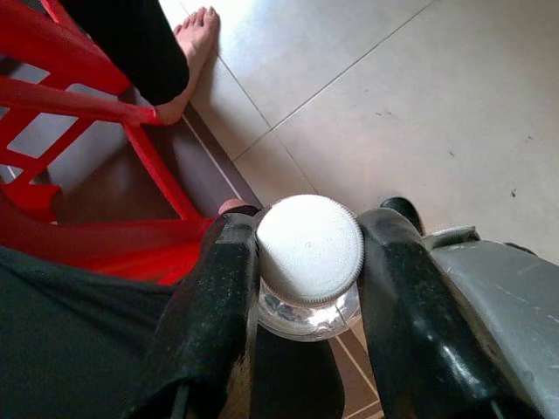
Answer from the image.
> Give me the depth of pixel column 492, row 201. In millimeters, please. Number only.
609
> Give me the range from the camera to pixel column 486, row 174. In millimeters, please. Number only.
609
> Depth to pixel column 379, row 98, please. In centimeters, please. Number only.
63.7
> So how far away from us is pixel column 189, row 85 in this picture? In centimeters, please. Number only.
69.3
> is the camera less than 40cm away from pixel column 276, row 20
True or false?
false
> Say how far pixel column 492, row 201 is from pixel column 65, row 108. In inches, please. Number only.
26.5
